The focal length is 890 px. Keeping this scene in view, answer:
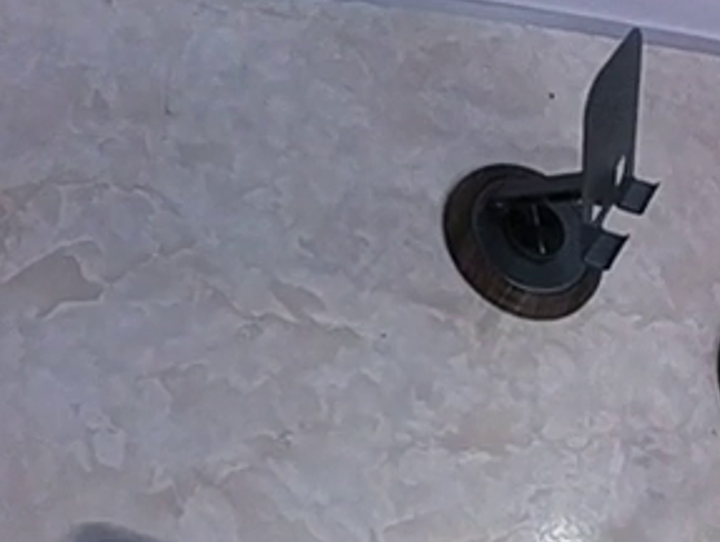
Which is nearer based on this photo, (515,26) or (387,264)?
(387,264)

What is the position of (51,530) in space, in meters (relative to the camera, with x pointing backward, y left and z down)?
(-0.330, 0.123, 0.104)

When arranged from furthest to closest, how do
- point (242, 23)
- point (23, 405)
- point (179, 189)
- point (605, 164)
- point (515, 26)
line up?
1. point (515, 26)
2. point (242, 23)
3. point (179, 189)
4. point (605, 164)
5. point (23, 405)

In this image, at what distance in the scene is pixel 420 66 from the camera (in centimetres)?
51.4

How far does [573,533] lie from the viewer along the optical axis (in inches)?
15.76

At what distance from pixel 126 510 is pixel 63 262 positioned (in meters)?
0.115

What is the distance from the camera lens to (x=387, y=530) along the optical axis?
374 mm

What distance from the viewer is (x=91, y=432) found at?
35.4 centimetres

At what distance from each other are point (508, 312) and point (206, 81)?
0.652 feet

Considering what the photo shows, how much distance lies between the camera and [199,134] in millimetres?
441

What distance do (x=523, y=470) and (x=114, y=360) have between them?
194 millimetres

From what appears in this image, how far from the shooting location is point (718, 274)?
51.2 centimetres

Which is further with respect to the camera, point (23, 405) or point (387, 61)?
point (387, 61)

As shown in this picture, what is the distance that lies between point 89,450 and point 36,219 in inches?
4.39

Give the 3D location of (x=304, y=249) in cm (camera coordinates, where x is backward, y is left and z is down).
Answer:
(-43.0, 2.7, -1.0)

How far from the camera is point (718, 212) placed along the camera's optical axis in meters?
0.539

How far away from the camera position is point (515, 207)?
1.512 feet

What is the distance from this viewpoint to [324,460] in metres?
0.382

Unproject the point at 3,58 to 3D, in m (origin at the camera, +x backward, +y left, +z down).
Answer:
(-0.425, 0.185, -0.107)

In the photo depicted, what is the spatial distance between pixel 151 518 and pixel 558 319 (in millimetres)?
231

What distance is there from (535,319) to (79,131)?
25.0 centimetres

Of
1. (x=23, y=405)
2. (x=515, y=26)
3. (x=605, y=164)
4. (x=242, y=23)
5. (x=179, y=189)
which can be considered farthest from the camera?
(x=515, y=26)
